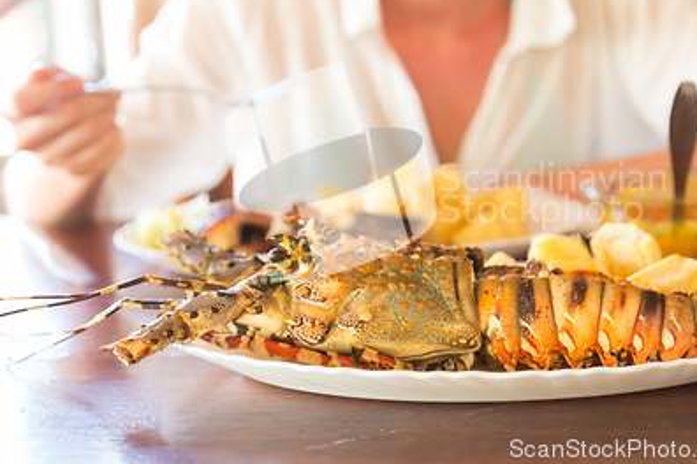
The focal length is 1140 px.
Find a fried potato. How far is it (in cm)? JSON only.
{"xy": [564, 253], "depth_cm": 66.4}
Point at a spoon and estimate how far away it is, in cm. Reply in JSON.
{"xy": [683, 141], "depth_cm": 77.5}
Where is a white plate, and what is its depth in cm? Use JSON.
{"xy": [551, 382], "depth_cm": 55.0}
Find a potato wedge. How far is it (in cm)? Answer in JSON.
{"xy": [671, 276], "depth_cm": 62.0}
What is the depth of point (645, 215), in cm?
82.1
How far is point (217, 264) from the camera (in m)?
0.666
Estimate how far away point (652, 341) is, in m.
0.590
